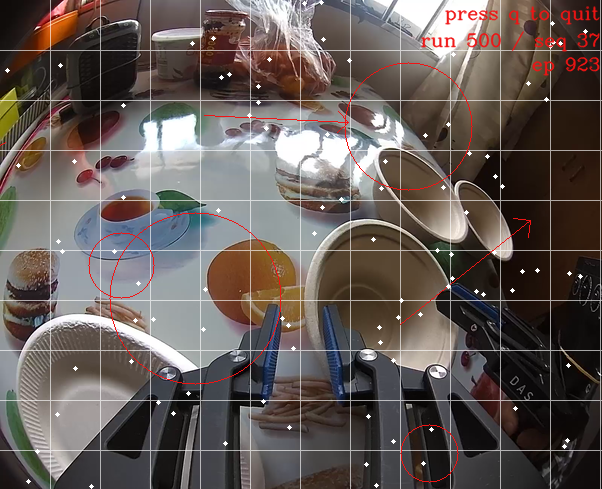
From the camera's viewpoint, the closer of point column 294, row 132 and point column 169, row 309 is point column 169, row 309.
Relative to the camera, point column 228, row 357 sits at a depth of 0.08 meters.
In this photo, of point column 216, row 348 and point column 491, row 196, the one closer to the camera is point column 216, row 348.
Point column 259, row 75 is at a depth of 0.29 meters.
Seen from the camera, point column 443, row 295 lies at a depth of 0.15 meters.
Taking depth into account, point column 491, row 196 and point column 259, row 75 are 0.95 meters apart.
